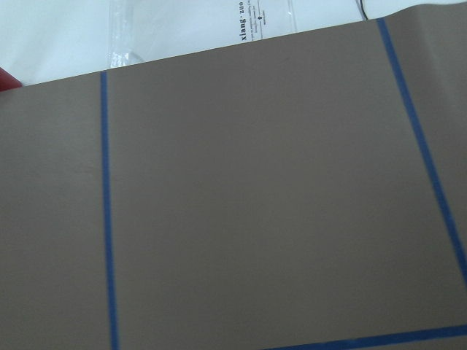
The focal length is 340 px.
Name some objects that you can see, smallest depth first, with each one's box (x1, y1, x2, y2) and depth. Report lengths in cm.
red object: [0, 68, 22, 91]; 60.0 cm
clear plastic bag: [109, 0, 297, 68]; 64.1 cm

